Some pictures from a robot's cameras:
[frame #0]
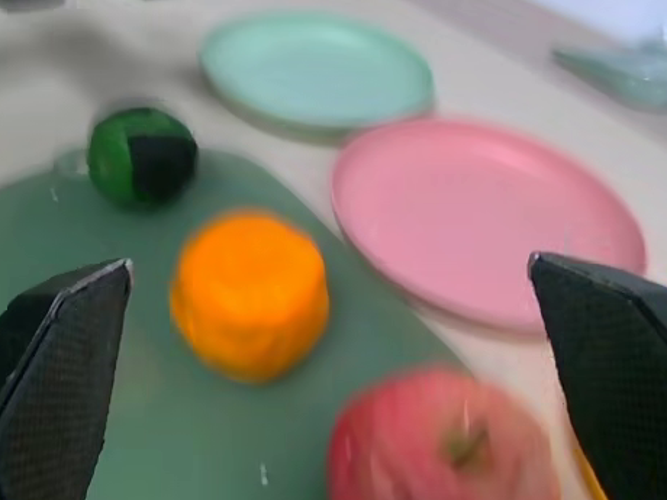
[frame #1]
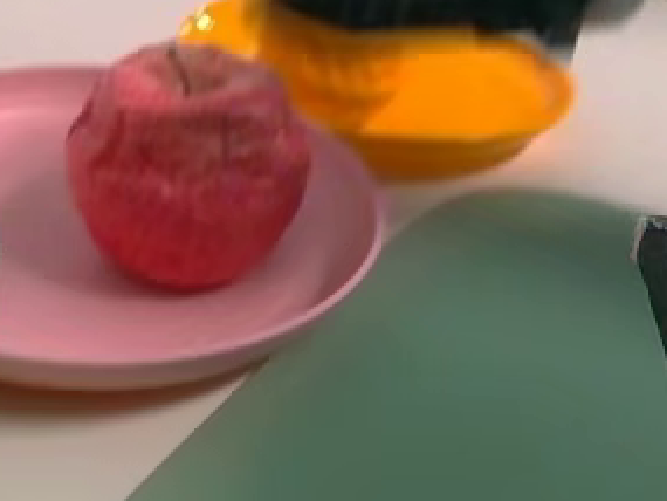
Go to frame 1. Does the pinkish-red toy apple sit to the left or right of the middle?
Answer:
left
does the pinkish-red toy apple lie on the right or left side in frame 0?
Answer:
right
